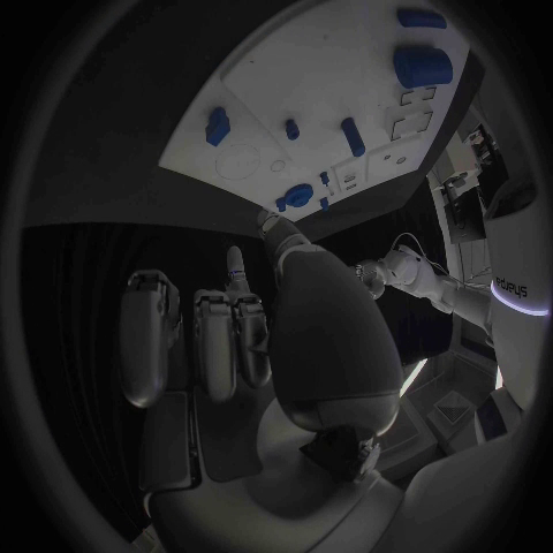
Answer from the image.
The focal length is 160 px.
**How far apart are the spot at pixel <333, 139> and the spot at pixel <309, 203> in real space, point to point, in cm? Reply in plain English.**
Close to 20.4 cm.

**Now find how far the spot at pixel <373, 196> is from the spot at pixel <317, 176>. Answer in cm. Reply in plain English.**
My estimate is 28.4 cm.

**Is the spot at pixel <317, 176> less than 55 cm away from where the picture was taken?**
Yes.

